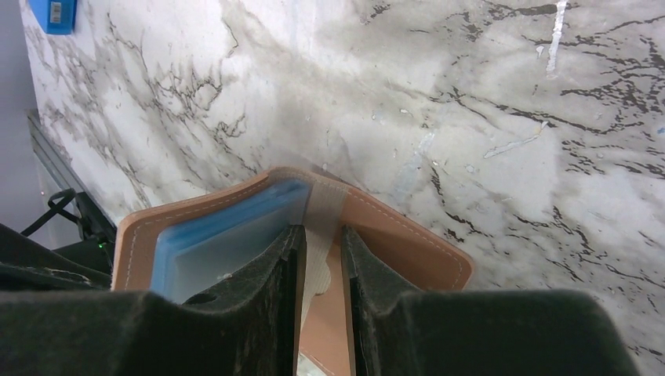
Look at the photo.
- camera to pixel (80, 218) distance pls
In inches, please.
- Around 16.5in
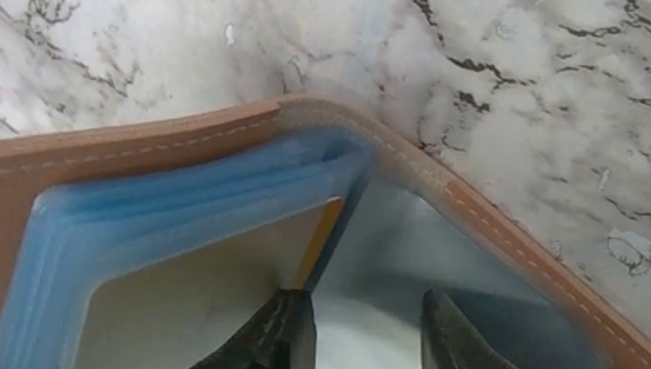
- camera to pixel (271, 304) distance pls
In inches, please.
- Around 5.3in
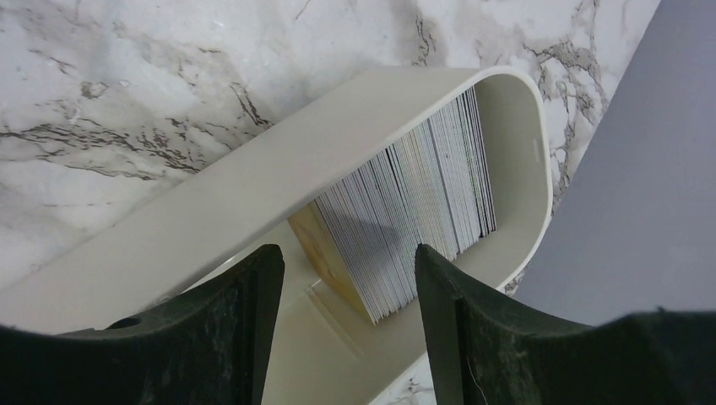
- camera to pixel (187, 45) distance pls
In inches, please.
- Around 5.7in
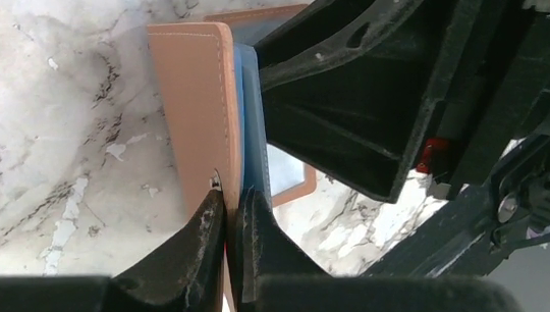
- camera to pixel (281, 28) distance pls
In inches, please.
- Around 7.1in
